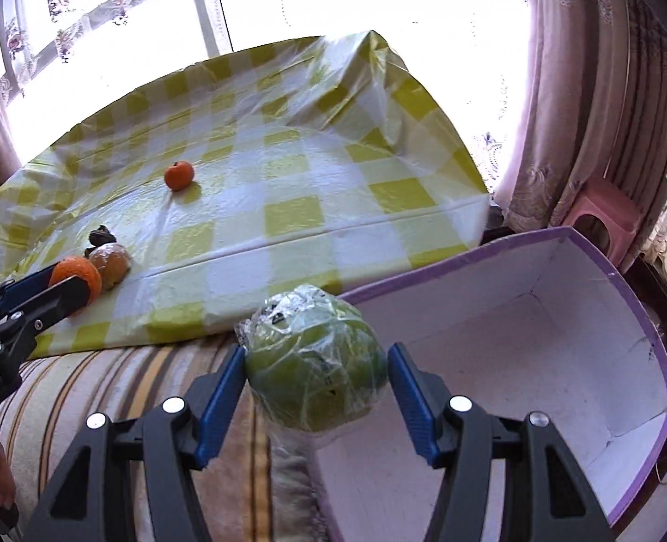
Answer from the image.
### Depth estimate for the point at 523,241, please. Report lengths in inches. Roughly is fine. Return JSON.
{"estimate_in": 9}

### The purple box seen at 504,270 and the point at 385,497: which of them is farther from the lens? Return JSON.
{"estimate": "purple box seen at 504,270"}

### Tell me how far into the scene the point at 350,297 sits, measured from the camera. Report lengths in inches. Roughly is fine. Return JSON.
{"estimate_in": 8}

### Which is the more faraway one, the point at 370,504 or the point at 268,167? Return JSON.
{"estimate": "point at 268,167"}

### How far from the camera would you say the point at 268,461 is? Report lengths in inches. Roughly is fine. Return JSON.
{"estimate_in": 5}

